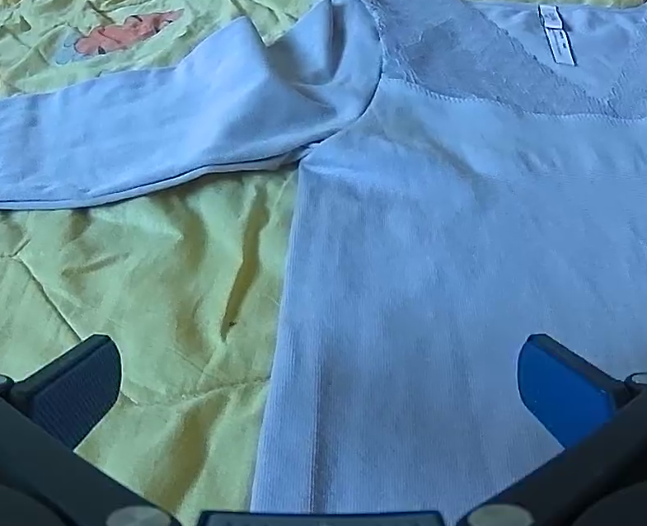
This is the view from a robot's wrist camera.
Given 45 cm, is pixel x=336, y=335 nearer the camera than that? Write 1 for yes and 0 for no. 1
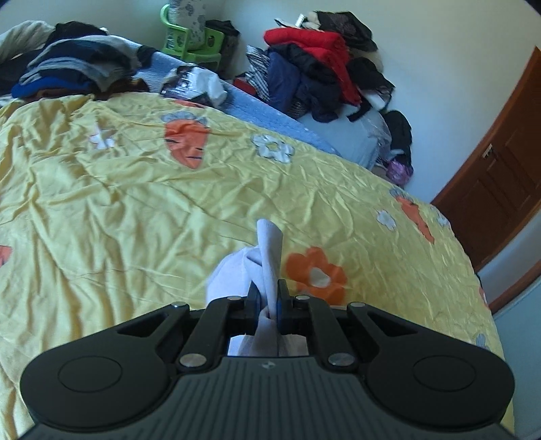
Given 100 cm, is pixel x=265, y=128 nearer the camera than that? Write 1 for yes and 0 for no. 1
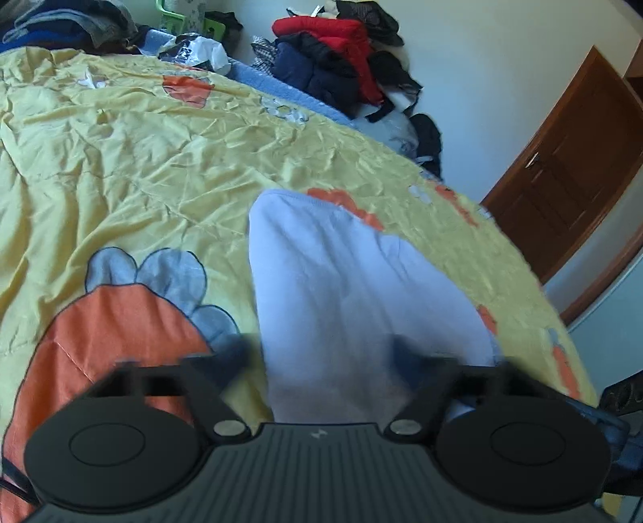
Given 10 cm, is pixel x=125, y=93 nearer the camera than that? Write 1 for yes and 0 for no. 0
